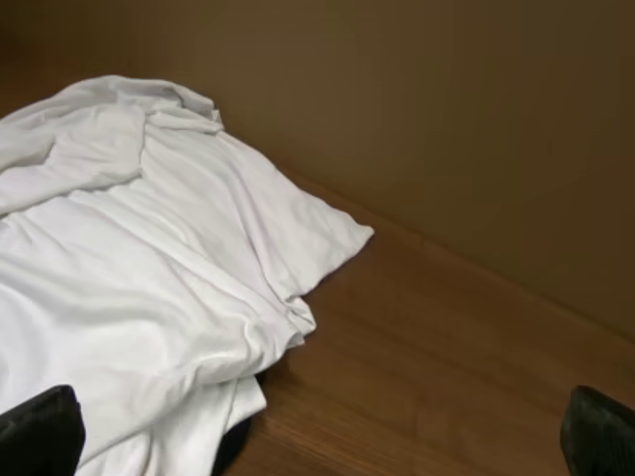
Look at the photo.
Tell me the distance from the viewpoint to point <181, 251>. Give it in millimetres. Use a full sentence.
In camera coordinates, point <181, 251> has a depth of 349 mm.

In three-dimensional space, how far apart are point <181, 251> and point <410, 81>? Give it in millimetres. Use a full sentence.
The 3D distance between point <181, 251> and point <410, 81> comes to 337 mm.

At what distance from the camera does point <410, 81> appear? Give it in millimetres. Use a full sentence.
Point <410, 81> appears at a camera distance of 550 mm.

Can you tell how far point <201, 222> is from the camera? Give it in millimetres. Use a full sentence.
The camera depth at point <201, 222> is 415 mm.

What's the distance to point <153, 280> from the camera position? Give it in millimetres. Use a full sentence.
The camera sees point <153, 280> at a depth of 306 mm.

